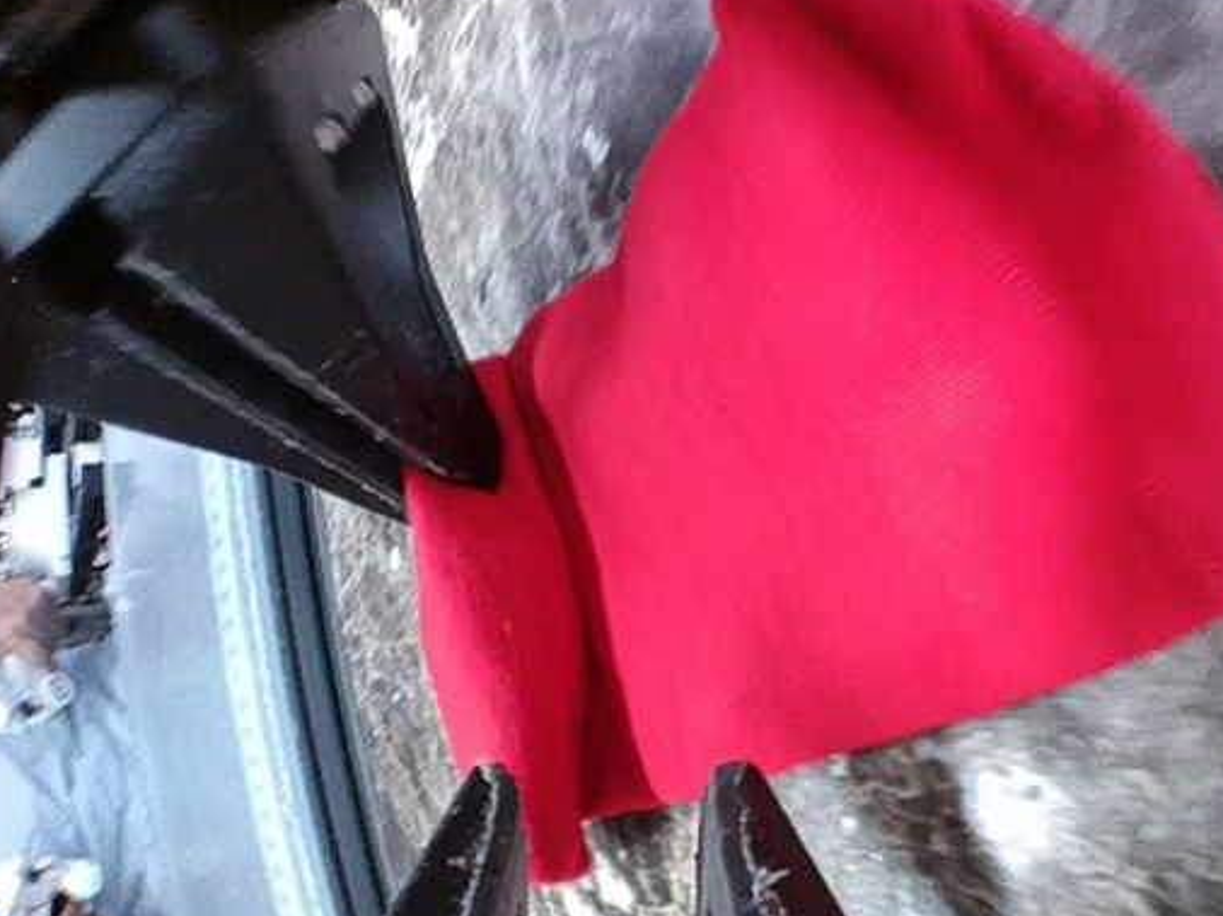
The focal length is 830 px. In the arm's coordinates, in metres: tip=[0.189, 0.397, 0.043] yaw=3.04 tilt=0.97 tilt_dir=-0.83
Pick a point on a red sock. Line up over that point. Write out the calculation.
Red sock: at (897, 441)
Going straight down, the gripper lands at: (778, 755)
Offset right in the picture ≈ 0.018 m
Offset up in the picture ≈ 0.038 m
Picture right, in the arm's axes = (cos(yaw), sin(yaw)) = (cos(3.04), sin(3.04)) = (-0.995, 0.101)
Picture up, in the arm's axes = (-sin(yaw), cos(yaw)) = (-0.101, -0.995)
Move = offset right · picture right + offset up · picture up = 0.018 · (-0.995, 0.101) + 0.038 · (-0.101, -0.995) = (-0.022, -0.036) m
Goal = tip + move = (0.189, 0.397) + (-0.022, -0.036) = (0.167, 0.361) m
Length of the move = √((-0.022)² + (-0.036)²) = 0.042 m
Lined up before the move (within 0.02 m)? 0.042 ≥ 0.02, so no
